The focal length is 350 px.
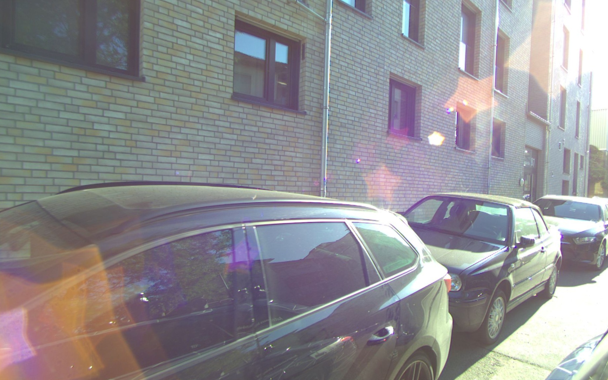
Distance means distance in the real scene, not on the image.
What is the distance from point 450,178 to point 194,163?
7397 mm

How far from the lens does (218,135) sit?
197 inches

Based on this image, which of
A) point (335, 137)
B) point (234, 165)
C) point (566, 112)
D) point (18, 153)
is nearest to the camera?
point (18, 153)

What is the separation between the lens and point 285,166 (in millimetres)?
5803

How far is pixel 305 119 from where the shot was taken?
6.05m

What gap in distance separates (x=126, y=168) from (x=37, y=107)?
106 centimetres

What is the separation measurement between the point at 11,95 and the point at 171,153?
5.64 ft

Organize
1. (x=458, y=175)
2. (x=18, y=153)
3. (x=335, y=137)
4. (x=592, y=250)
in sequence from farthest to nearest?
(x=458, y=175), (x=592, y=250), (x=335, y=137), (x=18, y=153)

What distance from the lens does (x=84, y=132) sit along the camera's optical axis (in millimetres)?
3869

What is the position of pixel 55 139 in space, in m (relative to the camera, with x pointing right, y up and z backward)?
(-2.74, 0.54, -3.73)

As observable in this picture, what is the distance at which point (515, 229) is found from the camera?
160 inches

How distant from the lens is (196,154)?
477cm

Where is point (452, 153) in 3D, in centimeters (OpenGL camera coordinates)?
(406, 95, -975)

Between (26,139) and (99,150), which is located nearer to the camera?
(26,139)

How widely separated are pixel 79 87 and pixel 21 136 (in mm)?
772

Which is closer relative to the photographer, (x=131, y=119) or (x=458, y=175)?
(x=131, y=119)

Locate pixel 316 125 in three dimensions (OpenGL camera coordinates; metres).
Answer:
(0.21, 1.09, -6.22)

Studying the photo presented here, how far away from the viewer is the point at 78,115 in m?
3.83

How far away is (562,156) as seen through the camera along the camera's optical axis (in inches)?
710

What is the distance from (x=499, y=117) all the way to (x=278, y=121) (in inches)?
385

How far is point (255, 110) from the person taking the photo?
5404 millimetres

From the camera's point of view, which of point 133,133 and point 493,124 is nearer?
point 133,133

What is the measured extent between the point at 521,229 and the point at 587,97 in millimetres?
23262
